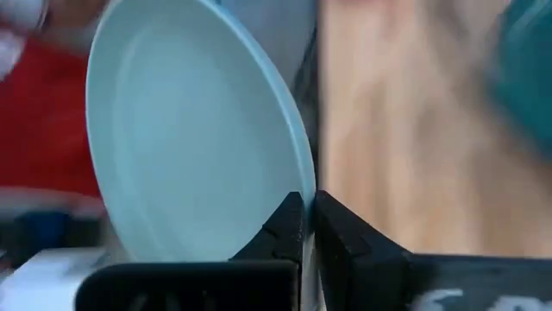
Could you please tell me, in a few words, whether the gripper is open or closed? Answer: Closed on a plate's rim
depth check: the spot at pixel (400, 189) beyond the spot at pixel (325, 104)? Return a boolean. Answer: false
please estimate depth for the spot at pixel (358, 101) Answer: approx. 0.414 m
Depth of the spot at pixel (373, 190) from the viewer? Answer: approx. 0.371 m
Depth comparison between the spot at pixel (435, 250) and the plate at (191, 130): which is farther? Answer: the spot at pixel (435, 250)
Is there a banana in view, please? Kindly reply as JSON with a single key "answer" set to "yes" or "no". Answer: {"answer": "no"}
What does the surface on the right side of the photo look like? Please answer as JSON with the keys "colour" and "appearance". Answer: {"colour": "light brown", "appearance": "wood-like, blurry"}
